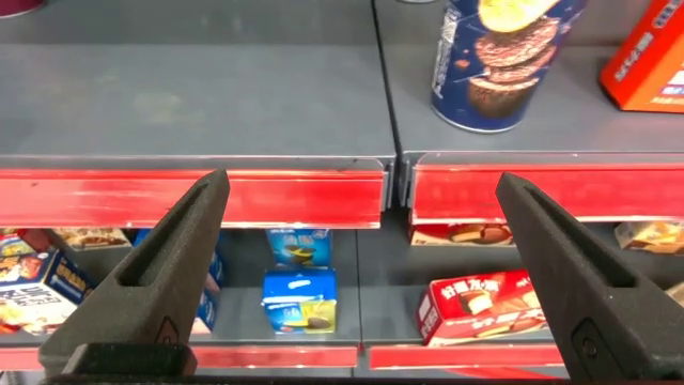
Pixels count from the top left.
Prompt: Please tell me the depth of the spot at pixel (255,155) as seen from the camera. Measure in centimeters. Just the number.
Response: 21.7

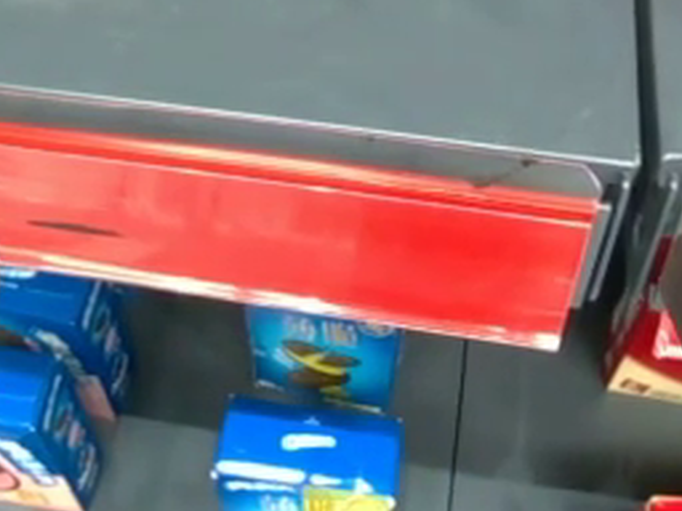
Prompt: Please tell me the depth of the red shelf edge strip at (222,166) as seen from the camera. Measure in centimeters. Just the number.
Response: 20.6

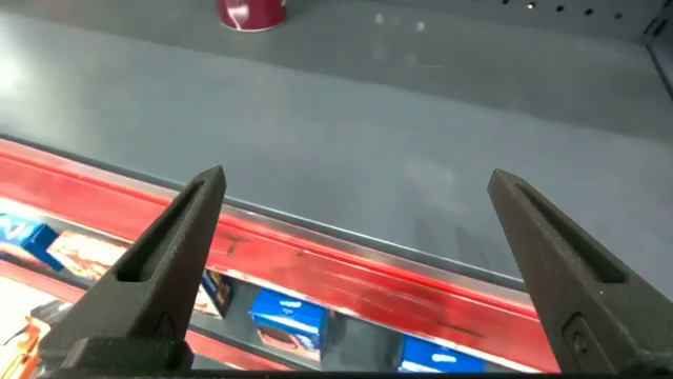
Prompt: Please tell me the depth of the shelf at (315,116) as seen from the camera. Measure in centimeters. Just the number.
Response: 27.3

